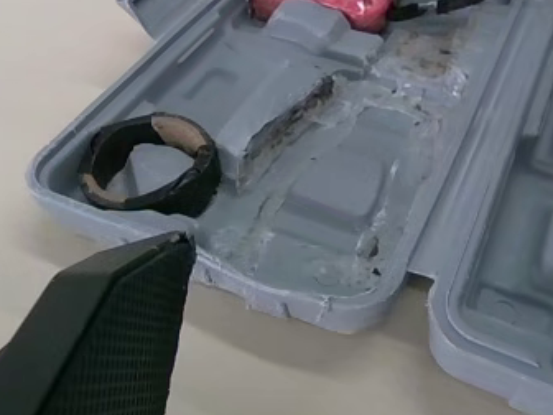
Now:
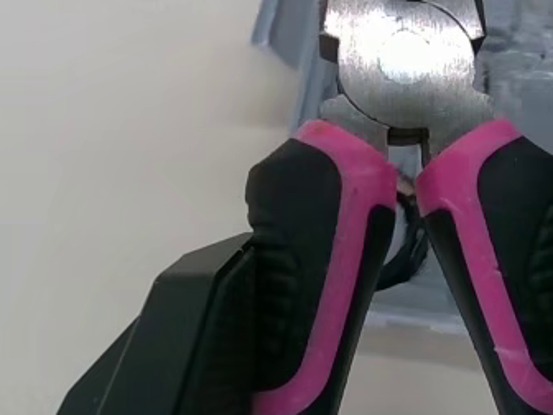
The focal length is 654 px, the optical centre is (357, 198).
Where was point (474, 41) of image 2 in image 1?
moved
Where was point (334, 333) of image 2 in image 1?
moved
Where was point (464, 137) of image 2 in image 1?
moved
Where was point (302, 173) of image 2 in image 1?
moved
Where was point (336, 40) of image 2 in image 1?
moved
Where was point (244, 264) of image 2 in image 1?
on the gripper
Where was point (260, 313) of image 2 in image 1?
on the gripper
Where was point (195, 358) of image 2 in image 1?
on the gripper
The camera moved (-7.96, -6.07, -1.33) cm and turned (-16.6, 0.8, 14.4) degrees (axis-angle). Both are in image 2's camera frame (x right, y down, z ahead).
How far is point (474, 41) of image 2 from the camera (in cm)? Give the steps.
In image 1: it moved, so can't triangulate
Depth by eye ≈ 10.5 cm
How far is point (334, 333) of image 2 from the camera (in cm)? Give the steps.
In image 1: it moved, so can't triangulate
Depth by eye ≈ 8.3 cm
